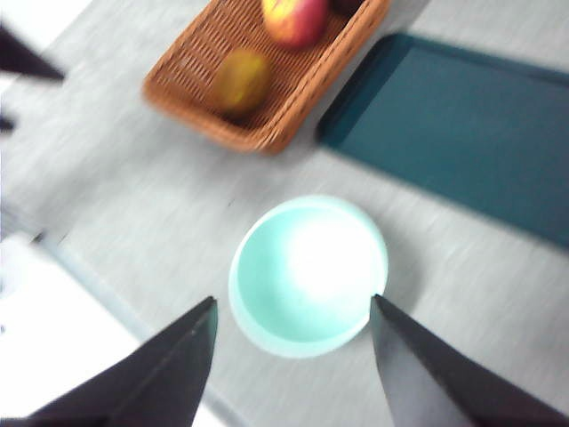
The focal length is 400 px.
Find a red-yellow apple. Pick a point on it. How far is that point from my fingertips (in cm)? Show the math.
Where the fingertips would meet: at (294, 308), depth: about 12.3 cm
Red-yellow apple: at (295, 17), depth: about 41.2 cm
Forward = object depth - fingertip depth = 41.2 - 12.3 = 28.9 cm
Right of the fingertips: about 0.3 cm
Down from the fingertips: about -22.9 cm
Straight-line distance = sqrt(forward^2 + right^2 + down^2) = sqrt(28.9^2 + 0.3^2 + (-22.9)^2) = 36.9 cm
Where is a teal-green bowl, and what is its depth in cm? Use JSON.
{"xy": [308, 275], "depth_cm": 35.9}
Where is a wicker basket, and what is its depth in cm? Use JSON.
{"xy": [268, 75], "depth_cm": 43.3}
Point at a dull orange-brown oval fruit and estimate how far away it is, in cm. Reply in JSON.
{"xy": [241, 81], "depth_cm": 41.6}
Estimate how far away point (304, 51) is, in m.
0.458
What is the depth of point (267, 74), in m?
0.431
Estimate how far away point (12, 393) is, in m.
0.397
